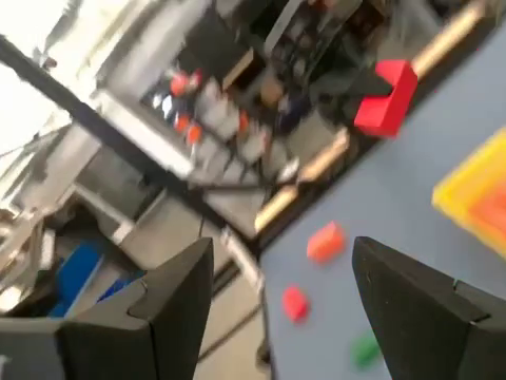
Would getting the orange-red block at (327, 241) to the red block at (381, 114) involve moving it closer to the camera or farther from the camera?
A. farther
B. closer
B.
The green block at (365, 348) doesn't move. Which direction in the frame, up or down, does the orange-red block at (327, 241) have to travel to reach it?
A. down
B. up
A.
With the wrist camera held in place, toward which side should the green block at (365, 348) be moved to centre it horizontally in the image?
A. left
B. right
A.
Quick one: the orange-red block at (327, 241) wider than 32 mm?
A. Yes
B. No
A.
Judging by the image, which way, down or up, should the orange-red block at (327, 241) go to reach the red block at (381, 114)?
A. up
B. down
A.
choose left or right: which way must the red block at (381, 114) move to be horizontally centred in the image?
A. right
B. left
B.
